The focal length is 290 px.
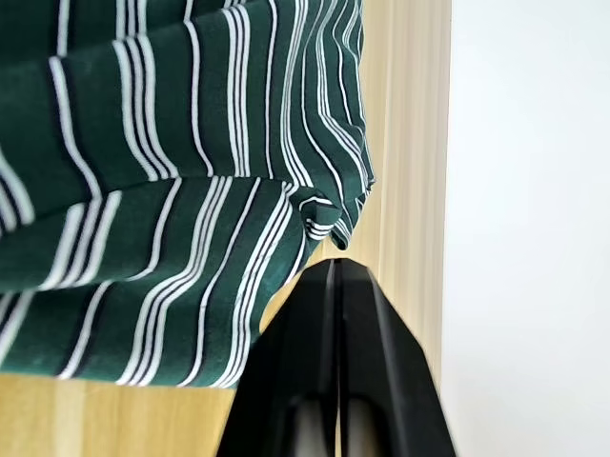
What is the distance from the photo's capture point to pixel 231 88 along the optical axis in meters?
0.11

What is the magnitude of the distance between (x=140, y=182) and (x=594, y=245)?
2.329 feet

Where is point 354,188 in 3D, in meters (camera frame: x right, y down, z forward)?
(0.029, -0.036, 0.188)

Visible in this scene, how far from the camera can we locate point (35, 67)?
0.07m

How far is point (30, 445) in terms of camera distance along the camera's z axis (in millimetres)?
79

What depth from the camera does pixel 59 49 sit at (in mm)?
76

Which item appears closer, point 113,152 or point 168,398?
point 113,152

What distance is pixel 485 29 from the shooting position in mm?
551

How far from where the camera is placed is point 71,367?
7.8 cm

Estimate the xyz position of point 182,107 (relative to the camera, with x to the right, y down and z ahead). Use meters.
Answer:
(-0.042, -0.045, 0.096)

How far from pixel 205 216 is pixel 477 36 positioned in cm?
70.5

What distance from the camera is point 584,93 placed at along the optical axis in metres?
0.49

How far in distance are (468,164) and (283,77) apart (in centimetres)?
60.6

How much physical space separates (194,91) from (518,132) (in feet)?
2.18

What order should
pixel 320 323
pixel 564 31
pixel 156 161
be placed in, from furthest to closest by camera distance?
pixel 564 31 → pixel 156 161 → pixel 320 323

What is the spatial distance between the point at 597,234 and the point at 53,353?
73.1 centimetres

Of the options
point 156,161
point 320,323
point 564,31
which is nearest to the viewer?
point 320,323

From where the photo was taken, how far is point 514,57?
538 millimetres

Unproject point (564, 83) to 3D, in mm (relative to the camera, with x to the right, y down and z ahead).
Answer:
(447, -281, 499)

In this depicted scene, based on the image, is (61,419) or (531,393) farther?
(531,393)

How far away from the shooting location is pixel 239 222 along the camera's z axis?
12.8 cm

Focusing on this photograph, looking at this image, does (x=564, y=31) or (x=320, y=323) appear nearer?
(x=320, y=323)

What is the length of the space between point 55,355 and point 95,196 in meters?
0.04
